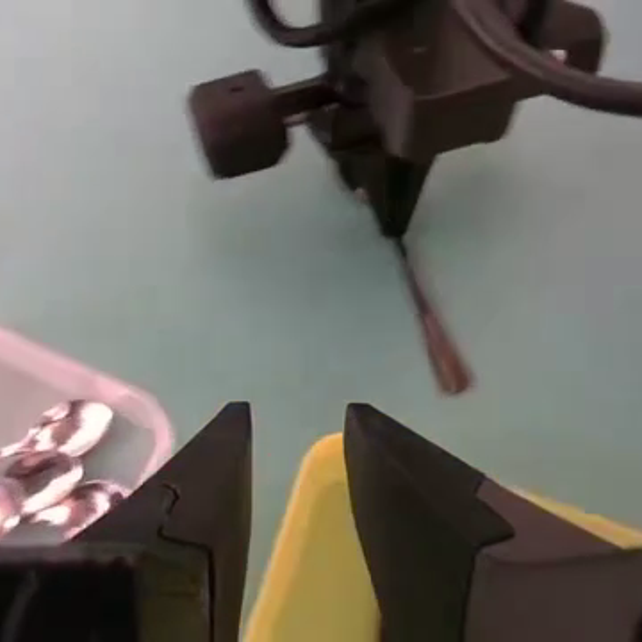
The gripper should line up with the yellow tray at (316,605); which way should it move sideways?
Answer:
Right.
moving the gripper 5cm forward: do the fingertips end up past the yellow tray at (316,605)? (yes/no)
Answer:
No.
